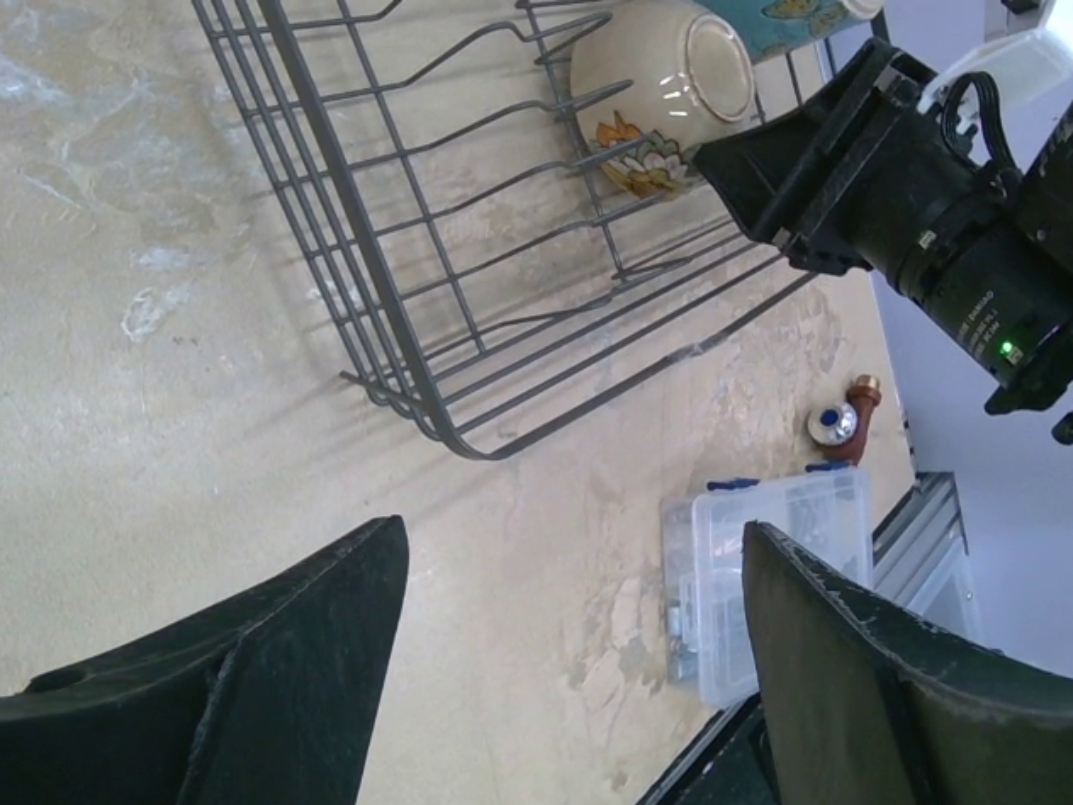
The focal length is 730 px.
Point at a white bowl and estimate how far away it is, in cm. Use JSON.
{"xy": [666, 46], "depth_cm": 37.2}
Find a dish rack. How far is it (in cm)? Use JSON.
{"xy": [522, 287], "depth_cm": 41.0}
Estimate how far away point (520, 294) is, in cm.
41.0
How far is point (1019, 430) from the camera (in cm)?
71.3
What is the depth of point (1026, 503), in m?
0.737
